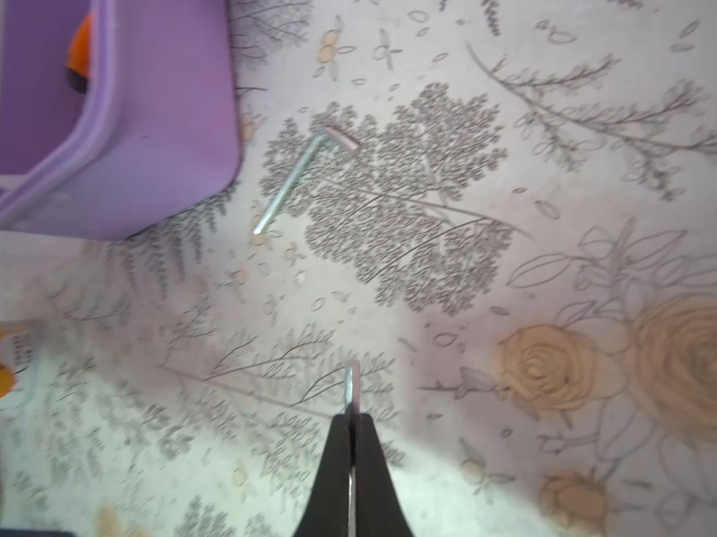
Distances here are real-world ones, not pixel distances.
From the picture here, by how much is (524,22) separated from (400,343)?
0.419ft

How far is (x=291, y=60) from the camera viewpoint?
164 mm

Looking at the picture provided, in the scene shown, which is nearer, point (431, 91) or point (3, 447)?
point (431, 91)

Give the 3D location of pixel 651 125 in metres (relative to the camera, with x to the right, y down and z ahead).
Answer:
(0.094, -0.043, 0.097)

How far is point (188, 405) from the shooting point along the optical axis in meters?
0.178

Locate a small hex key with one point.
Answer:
(351,384)

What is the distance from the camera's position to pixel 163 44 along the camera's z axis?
0.132m

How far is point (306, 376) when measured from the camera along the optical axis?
5.69 inches

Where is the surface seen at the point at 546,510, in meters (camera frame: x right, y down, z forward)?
(0.061, 0.074, 0.101)

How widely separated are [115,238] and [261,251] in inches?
5.14

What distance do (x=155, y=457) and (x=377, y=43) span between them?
0.834 ft

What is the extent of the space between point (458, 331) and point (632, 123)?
0.087 meters

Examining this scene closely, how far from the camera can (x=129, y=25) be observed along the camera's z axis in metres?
0.115

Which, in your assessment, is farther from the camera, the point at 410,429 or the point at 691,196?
the point at 410,429

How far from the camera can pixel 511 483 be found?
0.106m

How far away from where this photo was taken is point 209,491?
165 millimetres

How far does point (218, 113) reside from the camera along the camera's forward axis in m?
0.160
